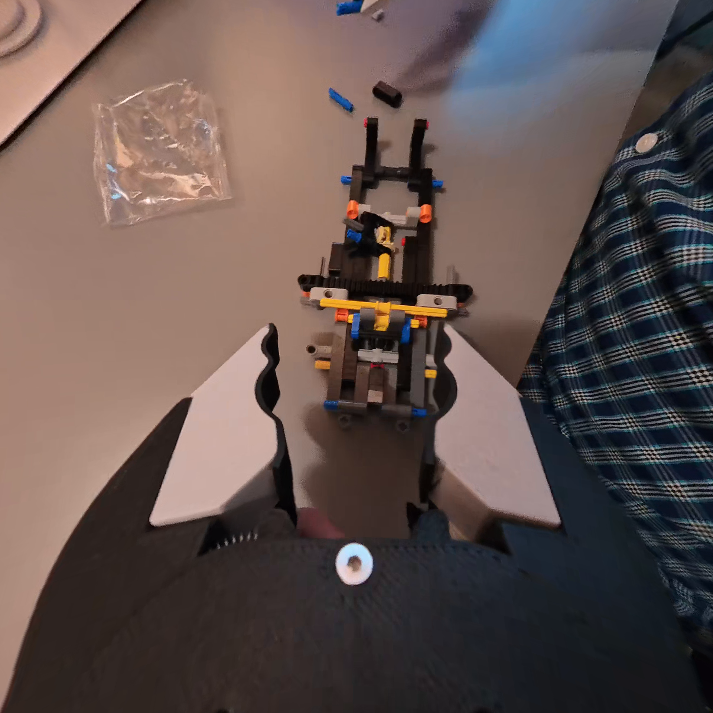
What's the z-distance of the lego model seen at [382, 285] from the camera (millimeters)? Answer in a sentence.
It's roughly 181 mm from the lens.
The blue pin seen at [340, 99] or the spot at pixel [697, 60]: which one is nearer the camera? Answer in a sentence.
It's the blue pin seen at [340, 99].
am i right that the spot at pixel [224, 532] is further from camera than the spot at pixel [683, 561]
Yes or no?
No.
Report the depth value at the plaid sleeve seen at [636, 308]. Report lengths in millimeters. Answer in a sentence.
The camera is 168 mm from the plaid sleeve seen at [636, 308].
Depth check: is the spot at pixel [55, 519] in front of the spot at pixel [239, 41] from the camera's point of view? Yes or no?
Yes.
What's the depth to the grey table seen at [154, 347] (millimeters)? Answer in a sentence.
The depth is 184 mm.
